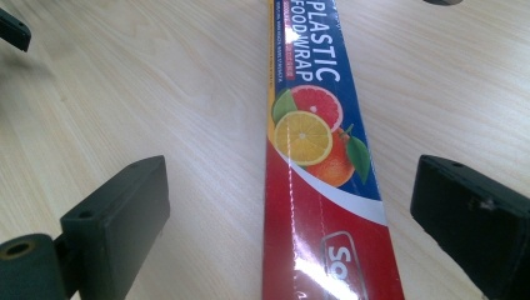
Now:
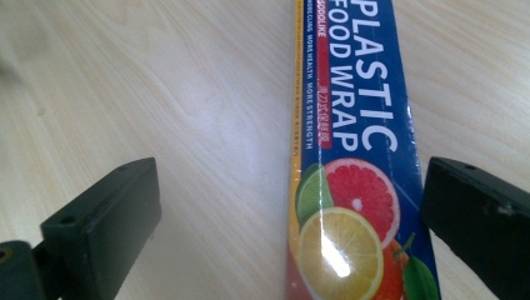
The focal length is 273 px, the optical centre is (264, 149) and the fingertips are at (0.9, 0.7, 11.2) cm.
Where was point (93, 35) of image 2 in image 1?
[108, 45]
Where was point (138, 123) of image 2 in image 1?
[147, 103]
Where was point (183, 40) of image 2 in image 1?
[182, 46]
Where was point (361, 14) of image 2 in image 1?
[314, 9]
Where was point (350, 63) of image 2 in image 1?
[307, 35]
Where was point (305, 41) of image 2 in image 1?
[275, 25]
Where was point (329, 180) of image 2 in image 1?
[294, 96]
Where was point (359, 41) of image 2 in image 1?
[312, 24]
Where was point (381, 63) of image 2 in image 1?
[328, 35]
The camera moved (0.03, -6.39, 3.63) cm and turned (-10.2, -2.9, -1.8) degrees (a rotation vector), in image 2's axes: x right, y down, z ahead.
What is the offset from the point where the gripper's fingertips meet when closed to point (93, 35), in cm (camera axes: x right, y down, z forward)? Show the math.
Match in image 1: (108, 45)
Lens distortion: small
Corrected for the turn = (108, 45) rotated by (10.2, 2.9, 1.8) degrees = (117, -17)
Parallax in y = -17 − 35 = -52 px
Pixels from centre = -17 − 149 = -166 px
Depth = (focal length × move down − pixels from centre × move ahead) ÷ parallax = (273 × (-6.39) − (-166) × 3.63) ÷ (-52) = (-1744.47 − (-602.58)) ÷ (-52) = -1141.89 ÷ (-52) = 22.0 cm
Right of the camera ≈ -14.0 cm
Down from the camera ≈ -9.3 cm
Offset = (right, down, depth) − fingertips = (-14.0, -9.3, 22.0) − (0.9, 0.7, 11.2) = (-14.9, -10.0, 10.8) cm
Between the fingers? no
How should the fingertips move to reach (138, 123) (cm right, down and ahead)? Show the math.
Match in image 1: (147, 103)
Lens distortion: small
Corrected for the turn = (147, 103) rotated by (10.2, 2.9, 1.8) degrees = (160, 49)
Parallax in y = 49 − 123 = -74 px
Pixels from centre = 49 − 149 = -100 px
Depth = (focal length × move down − pixels from centre × move ahead) ÷ parallax = (273 × (-6.39) − (-100) × 3.63) ÷ (-74) = (-1744.47 − (-363)) ÷ (-74) = -1381.47 ÷ (-74) = 18.7 cm
Right of the camera = (x − centre x) × depth ÷ focal length = (138 − 264) × 18.7 ÷ 273 = -8.6 cm
Down from the camera = (y − centre y) × depth ÷ focal length = (123 − 149) × 18.7 ÷ 273 = -1.8 cm
Offset = (right, down, depth) − fingertips = (-8.6, -1.8, 18.7) − (0.9, 0.7, 11.2) = (-9.5, -2.5, 7.5) cm
Between the fingers? no
